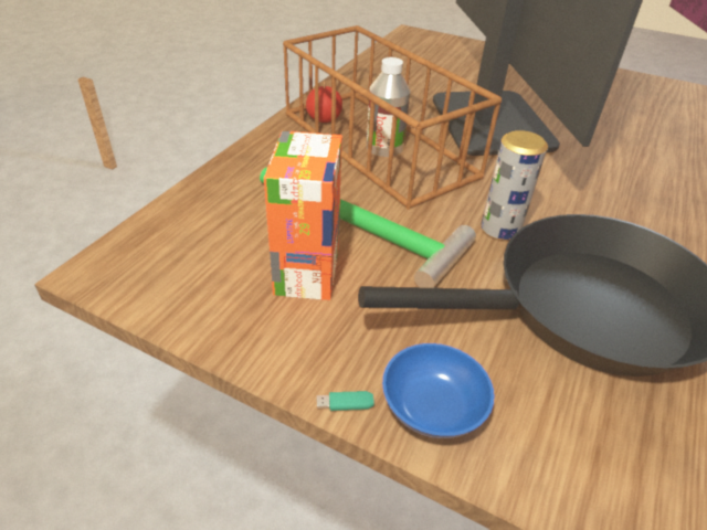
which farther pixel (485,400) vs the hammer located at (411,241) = The hammer located at (411,241).
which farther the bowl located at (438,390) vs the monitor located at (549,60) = The monitor.
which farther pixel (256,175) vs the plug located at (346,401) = Pixel (256,175).
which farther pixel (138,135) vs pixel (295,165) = Pixel (138,135).
